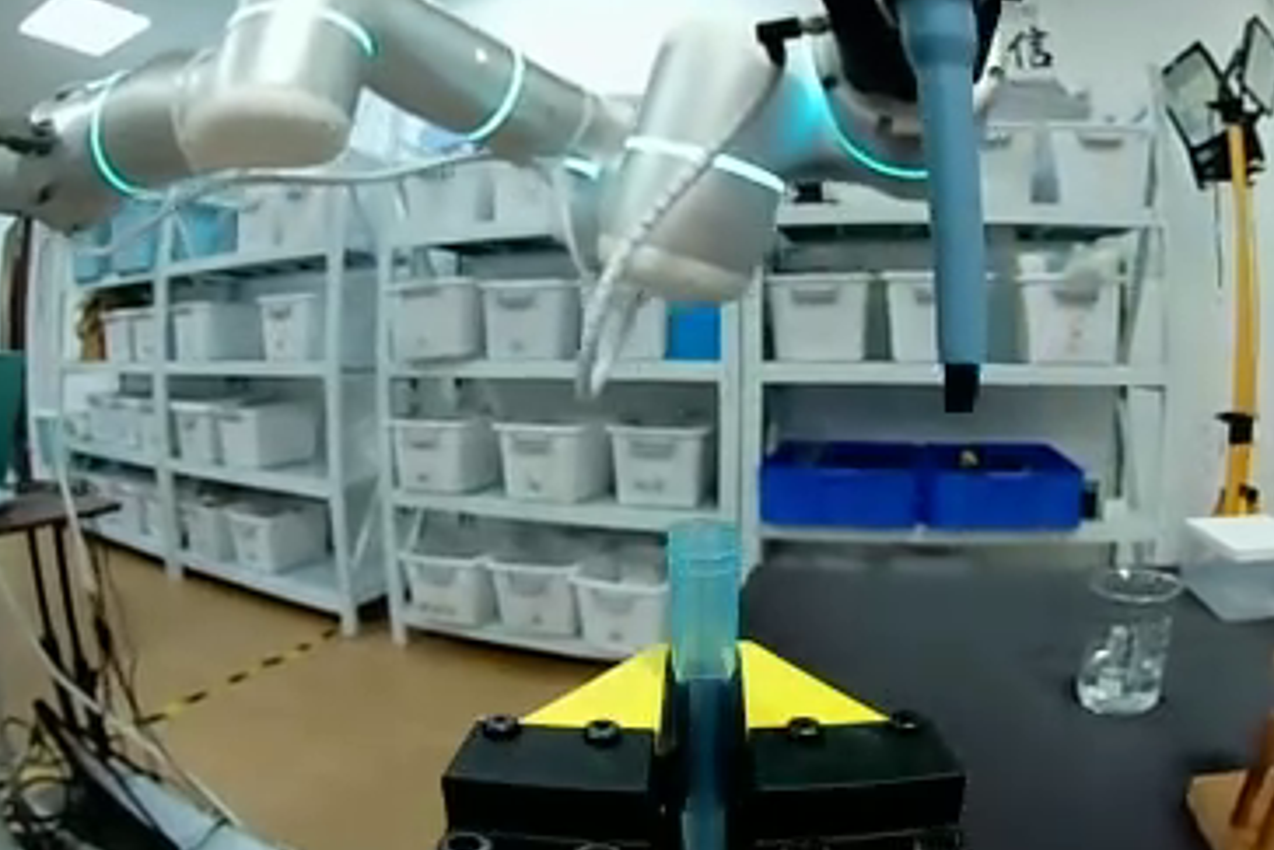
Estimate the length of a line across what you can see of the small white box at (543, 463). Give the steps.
Physical span ≈ 30.6 cm
Endpoints: (505, 463), (607, 463)
Span in the image = 607 - 505 = 102 px
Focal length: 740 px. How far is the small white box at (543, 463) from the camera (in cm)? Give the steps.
Distance = focal length * physical span / span in the image = 740 * 30.6 / 102 = 222.0 cm
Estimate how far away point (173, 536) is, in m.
2.583
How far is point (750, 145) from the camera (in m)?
0.401
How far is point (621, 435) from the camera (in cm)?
208.8
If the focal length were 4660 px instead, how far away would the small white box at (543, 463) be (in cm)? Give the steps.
Distance = focal length * physical span / span in the image = 4660 * 30.6 / 102 = 1398.0 cm
